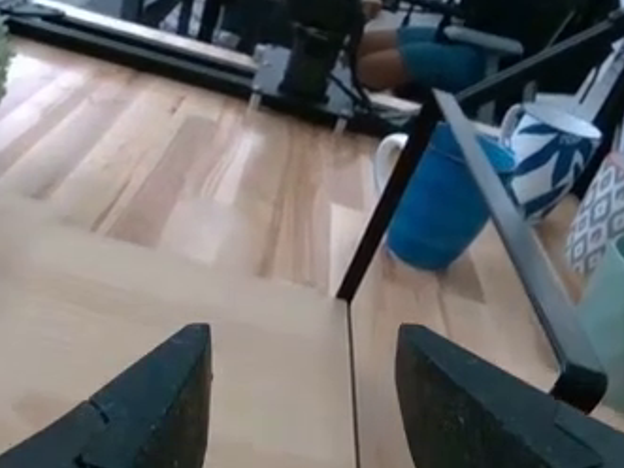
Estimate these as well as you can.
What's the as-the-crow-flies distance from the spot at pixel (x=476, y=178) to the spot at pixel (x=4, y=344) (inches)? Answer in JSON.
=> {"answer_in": 8.3}
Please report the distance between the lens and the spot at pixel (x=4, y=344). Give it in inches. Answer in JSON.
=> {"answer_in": 10.2}
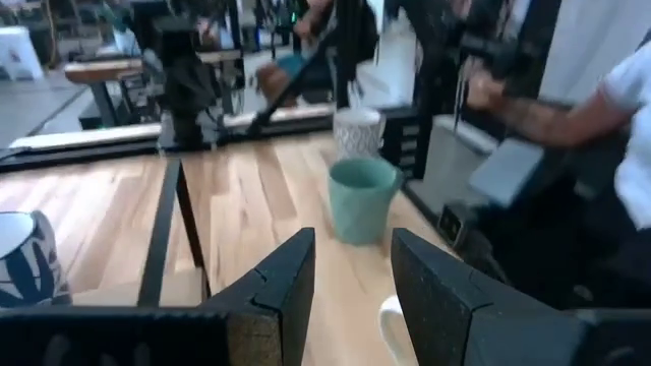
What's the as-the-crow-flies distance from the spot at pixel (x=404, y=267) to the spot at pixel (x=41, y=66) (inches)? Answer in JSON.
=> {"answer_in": 242.7}
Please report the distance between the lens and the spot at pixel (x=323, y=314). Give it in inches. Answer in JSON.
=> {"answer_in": 14.3}
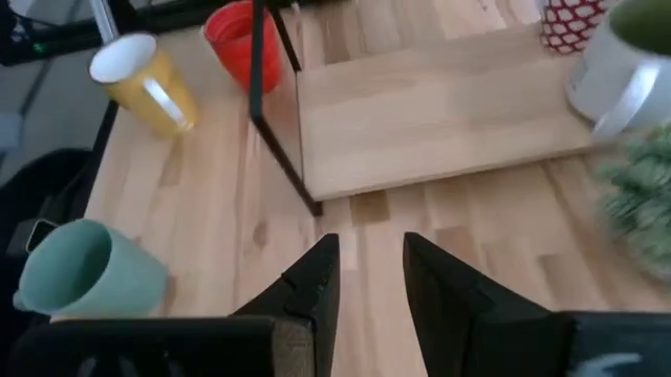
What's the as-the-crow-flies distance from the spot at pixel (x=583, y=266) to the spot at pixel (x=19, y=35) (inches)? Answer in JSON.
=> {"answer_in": 38.2}
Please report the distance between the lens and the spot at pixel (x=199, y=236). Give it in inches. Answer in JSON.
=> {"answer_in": 16.2}
